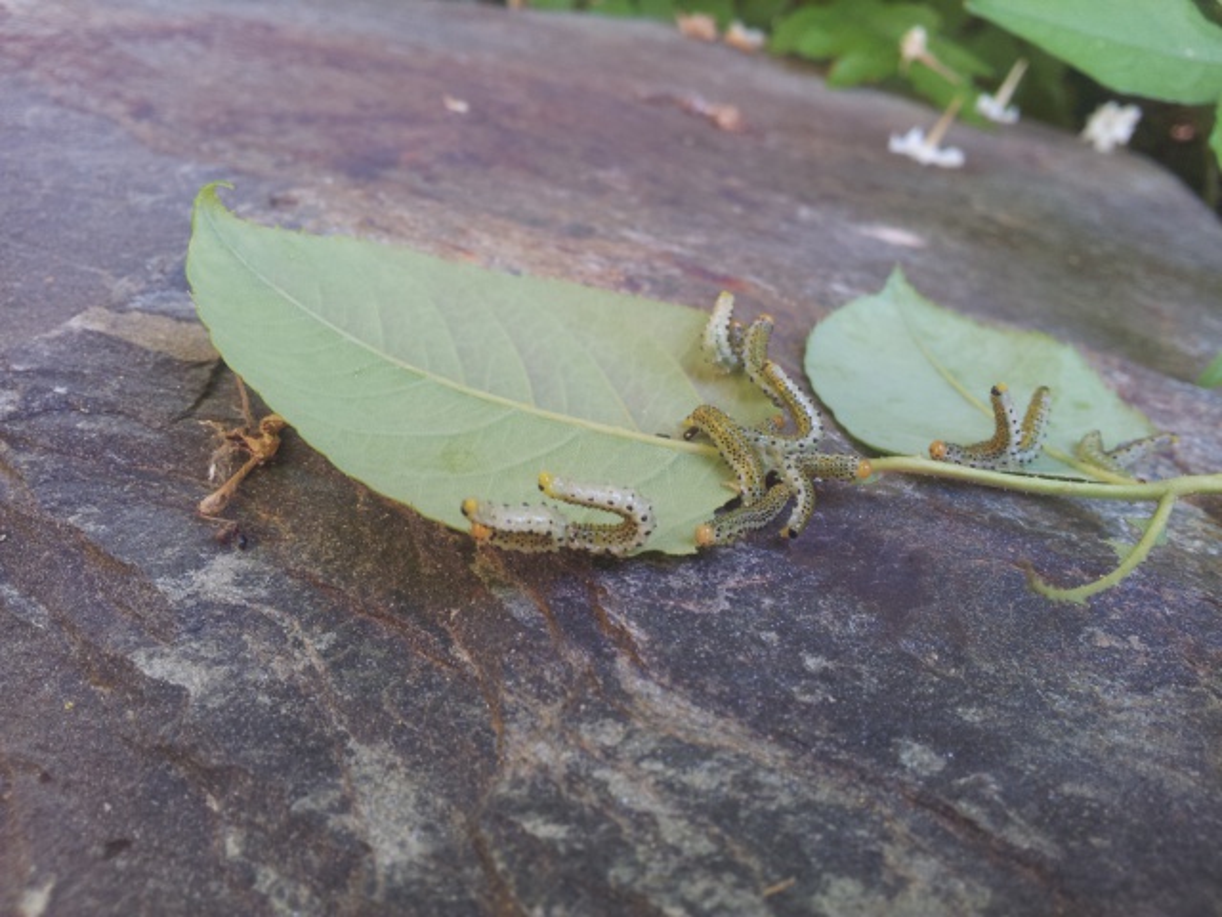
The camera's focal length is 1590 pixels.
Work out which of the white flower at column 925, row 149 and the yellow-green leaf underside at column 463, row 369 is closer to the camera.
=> Measured from the camera, the closer of the white flower at column 925, row 149 and the yellow-green leaf underside at column 463, row 369 is the yellow-green leaf underside.
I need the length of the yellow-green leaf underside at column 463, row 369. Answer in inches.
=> The real-world length of the yellow-green leaf underside at column 463, row 369 comes to approximately 1.8in.
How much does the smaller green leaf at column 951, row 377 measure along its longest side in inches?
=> The actual length of the smaller green leaf at column 951, row 377 is close to 1.4in.
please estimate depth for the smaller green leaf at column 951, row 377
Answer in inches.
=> The smaller green leaf at column 951, row 377 lies at roughly 6.1in from the camera.
